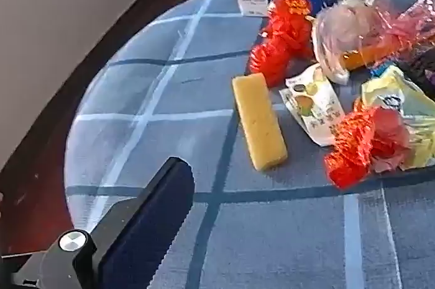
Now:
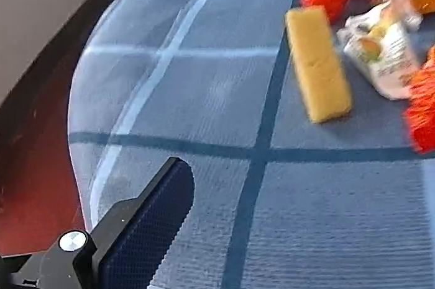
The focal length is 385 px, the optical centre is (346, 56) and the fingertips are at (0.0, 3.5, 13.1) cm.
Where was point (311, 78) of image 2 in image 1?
[253, 133]
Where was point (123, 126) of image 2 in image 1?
[109, 179]
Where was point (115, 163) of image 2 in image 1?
[104, 209]
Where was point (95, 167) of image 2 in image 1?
[88, 214]
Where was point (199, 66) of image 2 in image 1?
[169, 127]
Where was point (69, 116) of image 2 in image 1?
[65, 174]
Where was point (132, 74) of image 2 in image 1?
[115, 137]
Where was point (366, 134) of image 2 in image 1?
[300, 176]
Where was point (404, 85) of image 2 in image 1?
[332, 133]
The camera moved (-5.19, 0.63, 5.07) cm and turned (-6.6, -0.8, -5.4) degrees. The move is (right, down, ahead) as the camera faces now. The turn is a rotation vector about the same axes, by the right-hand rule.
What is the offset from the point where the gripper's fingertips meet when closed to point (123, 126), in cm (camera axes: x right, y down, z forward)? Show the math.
Same point in image 1: (109, 179)
Lens distortion: too large to triangulate
Estimated depth ≈ 24.2 cm
Right of the camera ≈ -16.1 cm
Down from the camera ≈ 5.1 cm
Offset = (right, down, depth) - fingertips = (-16.1, 5.1, 24.2) - (0.0, 3.5, 13.1) = (-16.1, 1.6, 11.1) cm
Is that point where the fingertips would close? no
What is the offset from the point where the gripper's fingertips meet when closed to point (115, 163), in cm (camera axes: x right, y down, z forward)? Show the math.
Same point in image 1: (104, 209)
Lens distortion: too large to triangulate
Estimated depth ≈ 21.6 cm
Right of the camera ≈ -15.4 cm
Down from the camera ≈ 7.2 cm
Offset = (right, down, depth) - fingertips = (-15.4, 7.2, 21.6) - (0.0, 3.5, 13.1) = (-15.4, 3.7, 8.5) cm
Is that point where the fingertips would close? no
